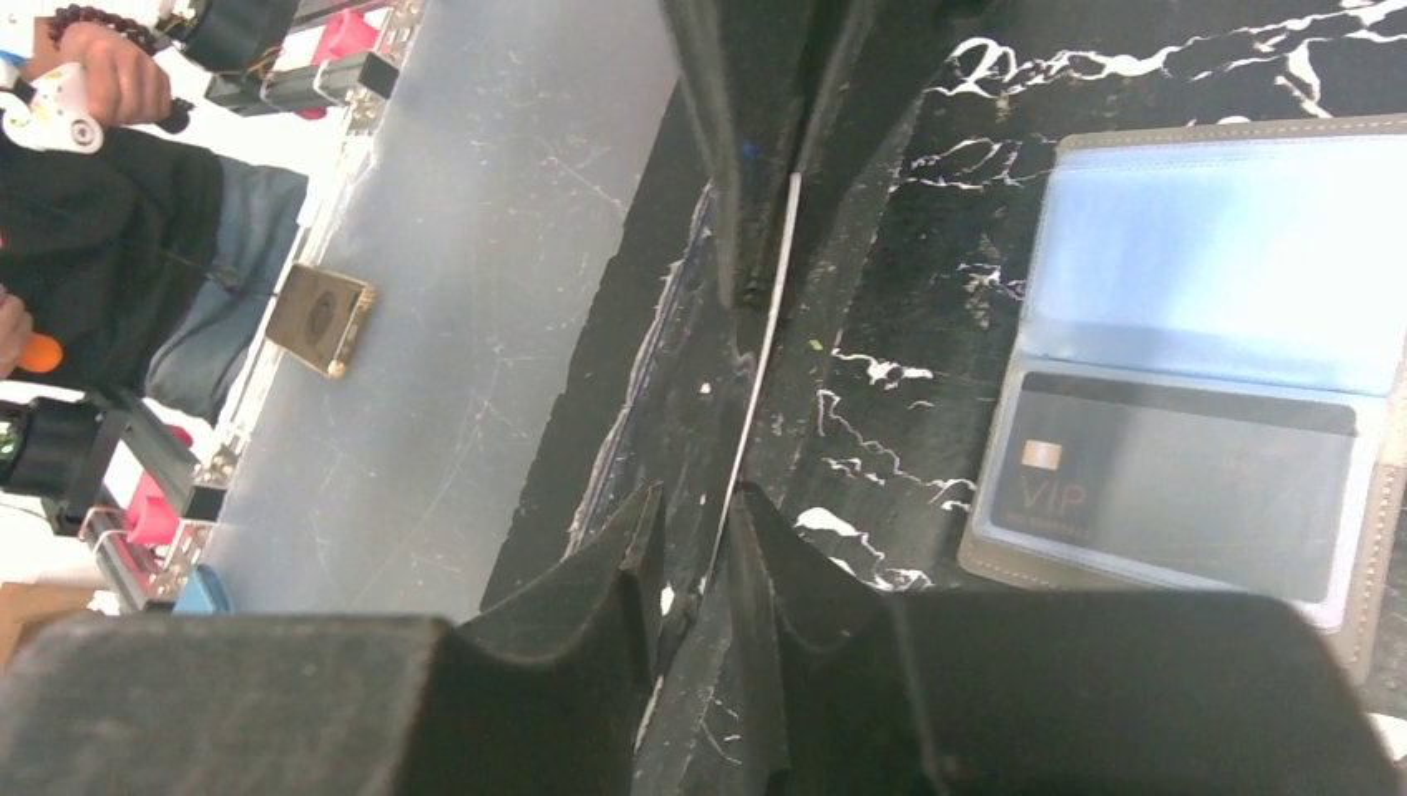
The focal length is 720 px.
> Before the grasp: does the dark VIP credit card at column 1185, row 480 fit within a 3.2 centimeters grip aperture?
no
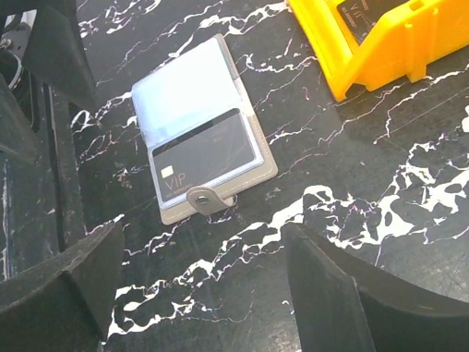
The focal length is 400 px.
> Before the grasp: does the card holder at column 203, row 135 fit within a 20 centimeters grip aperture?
yes
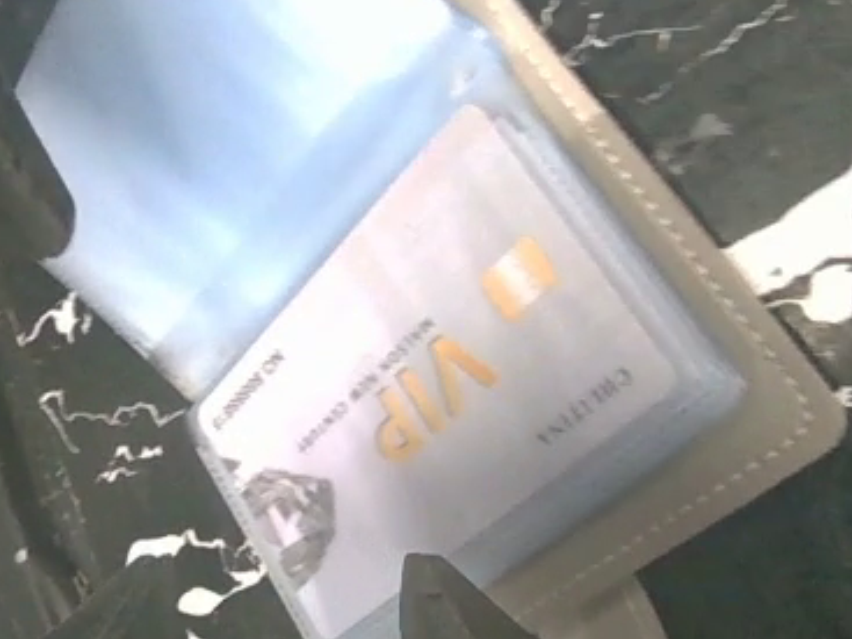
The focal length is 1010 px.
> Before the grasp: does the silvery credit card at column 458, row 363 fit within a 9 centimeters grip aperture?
yes
